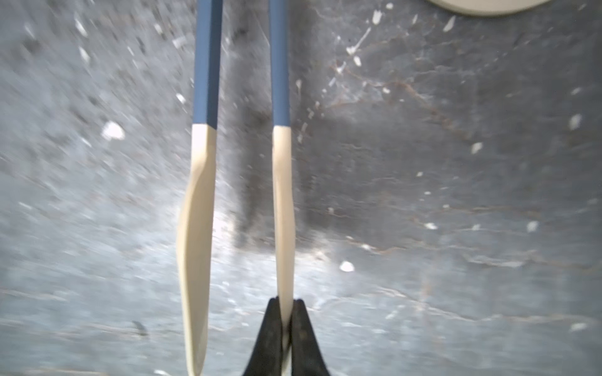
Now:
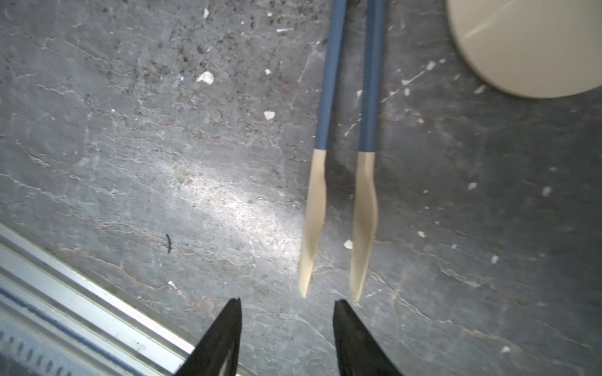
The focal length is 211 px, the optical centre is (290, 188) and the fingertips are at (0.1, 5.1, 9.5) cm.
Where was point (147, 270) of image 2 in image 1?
[130, 366]
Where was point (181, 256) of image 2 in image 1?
[160, 339]
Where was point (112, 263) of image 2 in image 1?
[89, 371]
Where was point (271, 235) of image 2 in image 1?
[252, 284]
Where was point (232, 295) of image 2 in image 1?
[232, 363]
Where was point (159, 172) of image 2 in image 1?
[101, 255]
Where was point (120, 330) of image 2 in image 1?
out of view
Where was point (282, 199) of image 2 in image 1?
[251, 240]
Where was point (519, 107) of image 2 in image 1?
[508, 27]
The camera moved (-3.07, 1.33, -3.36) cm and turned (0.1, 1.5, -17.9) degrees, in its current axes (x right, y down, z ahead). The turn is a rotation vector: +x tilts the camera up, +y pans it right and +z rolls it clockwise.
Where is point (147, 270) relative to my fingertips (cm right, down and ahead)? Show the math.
In image 1: (130, 366)
Lens distortion: small
Corrected for the turn = (130, 366) rotated by (-0.1, -1.5, 17.9) degrees = (72, 311)
Disparity in x = 72 - 147 = -75 px
Pixels from centre = 72 - 290 = -218 px
Depth = (focal length * move right - pixels from centre * move ahead) / disparity = (211 * (-3.07) - (-218) * (-3.36)) / (-75) = (-647.77 - 732.48) / (-75) = -1380.25 / (-75) = 18.4 cm
Right of the camera ~ -12.5 cm
Down from the camera ~ 6.7 cm
From the fingertips = (right, down, depth) - fingertips = (-12.5, 6.7, 18.4) - (0.1, 5.1, 9.5) = (-12.6, 1.6, 8.9) cm
Between the fingers? no
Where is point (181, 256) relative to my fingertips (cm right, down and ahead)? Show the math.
In image 1: (160, 339)
Lens distortion: small
Corrected for the turn = (160, 339) rotated by (-0.1, -1.5, 17.9) degrees = (111, 293)
Disparity in x = 111 - 181 = -70 px
Pixels from centre = 111 - 290 = -179 px
Depth = (focal length * move right - pixels from centre * move ahead) / disparity = (211 * (-3.07) - (-179) * (-3.36)) / (-70) = (-647.77 - 601.44) / (-70) = -1249.21 / (-70) = 17.8 cm
Right of the camera ~ -9.1 cm
Down from the camera ~ 5.4 cm
From the fingertips = (right, down, depth) - fingertips = (-9.1, 5.4, 17.8) - (0.1, 5.1, 9.5) = (-9.2, 0.3, 8.3) cm
Between the fingers? no
